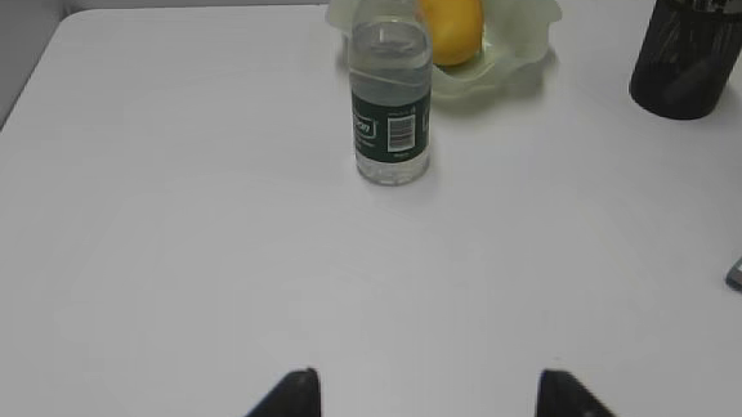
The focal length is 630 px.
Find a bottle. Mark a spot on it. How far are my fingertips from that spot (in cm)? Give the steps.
Where the fingertips would meet: at (424, 413), depth: about 12.0 cm
Bottle: at (390, 46), depth: about 42.0 cm
Ahead = object depth - fingertip depth = 42.0 - 12.0 = 30.0 cm
Right of the fingertips: about -1.6 cm
Down from the fingertips: about -16.4 cm
Straight-line distance = sqrt(ahead^2 + right^2 + down^2) = sqrt(30.0^2 + (-1.6)^2 + (-16.4)^2) = 34.2 cm
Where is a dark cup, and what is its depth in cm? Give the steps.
Pixel: (702, 18)
Edges: (649, 21), (734, 62)
Apparent size = sqrt((734 - 649)^2 + (62 - 21)^2) = 94 px
Physical size: about 7.5 cm
Depth = focal length * physical size / apparent size = 630 * 7.5 / 94 = 50.3 cm
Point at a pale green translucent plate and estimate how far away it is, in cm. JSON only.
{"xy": [522, 10], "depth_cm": 61.5}
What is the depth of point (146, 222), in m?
0.467
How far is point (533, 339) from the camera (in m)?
0.405
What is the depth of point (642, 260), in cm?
45.0
